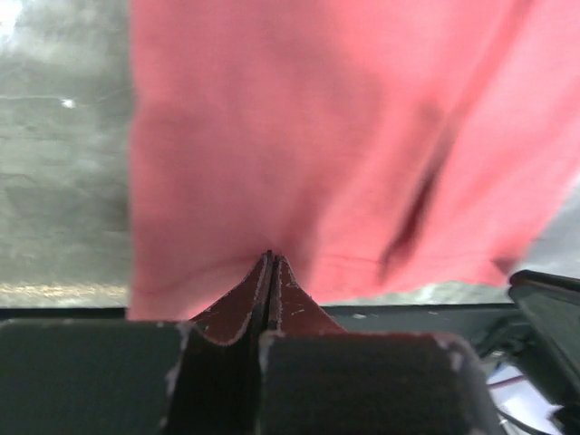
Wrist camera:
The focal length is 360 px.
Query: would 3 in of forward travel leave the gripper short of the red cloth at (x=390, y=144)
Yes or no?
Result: No
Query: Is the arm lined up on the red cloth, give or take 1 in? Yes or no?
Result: No
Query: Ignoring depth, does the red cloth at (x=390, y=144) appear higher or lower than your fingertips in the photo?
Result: Higher
